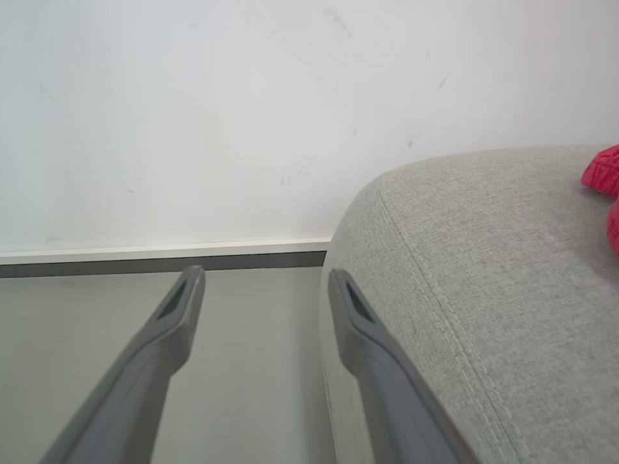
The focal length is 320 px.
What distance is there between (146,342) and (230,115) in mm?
469

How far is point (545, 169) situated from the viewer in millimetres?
246

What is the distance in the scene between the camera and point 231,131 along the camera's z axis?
49.7cm

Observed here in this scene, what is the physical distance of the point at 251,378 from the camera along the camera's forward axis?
0.463m

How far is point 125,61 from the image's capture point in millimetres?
425

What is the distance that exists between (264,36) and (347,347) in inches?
18.07

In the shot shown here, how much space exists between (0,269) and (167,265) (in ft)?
1.256

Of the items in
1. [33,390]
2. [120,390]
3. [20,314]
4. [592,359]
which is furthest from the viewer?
[20,314]

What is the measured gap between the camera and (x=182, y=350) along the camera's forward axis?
7.9cm

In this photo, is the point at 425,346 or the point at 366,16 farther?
the point at 366,16

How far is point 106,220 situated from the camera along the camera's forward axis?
0.564m

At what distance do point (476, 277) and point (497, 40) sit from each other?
432mm

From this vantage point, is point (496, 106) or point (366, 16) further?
point (496, 106)

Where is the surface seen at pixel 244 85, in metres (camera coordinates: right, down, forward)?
(-0.095, -0.212, 0.462)

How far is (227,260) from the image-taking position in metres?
0.638

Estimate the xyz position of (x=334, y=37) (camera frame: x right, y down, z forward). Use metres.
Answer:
(0.032, -0.259, 0.442)

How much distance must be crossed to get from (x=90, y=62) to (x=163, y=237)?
0.310 metres

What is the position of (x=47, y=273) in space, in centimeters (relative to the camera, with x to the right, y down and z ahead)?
(-57.7, 8.9, 61.4)

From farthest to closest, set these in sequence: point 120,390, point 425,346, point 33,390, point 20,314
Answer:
point 20,314 > point 33,390 > point 425,346 > point 120,390

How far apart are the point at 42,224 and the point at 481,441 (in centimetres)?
74.0

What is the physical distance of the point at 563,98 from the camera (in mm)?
518

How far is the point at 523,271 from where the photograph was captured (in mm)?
172
